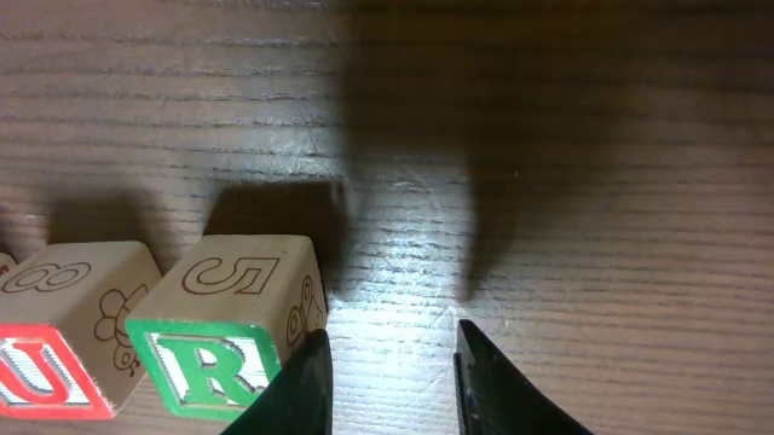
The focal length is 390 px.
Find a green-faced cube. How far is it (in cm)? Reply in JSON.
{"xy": [226, 315], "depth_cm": 7.6}
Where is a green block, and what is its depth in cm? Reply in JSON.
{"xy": [211, 361], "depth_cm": 7.9}
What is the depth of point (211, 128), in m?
0.086
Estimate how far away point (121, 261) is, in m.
0.095
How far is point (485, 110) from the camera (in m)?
0.079
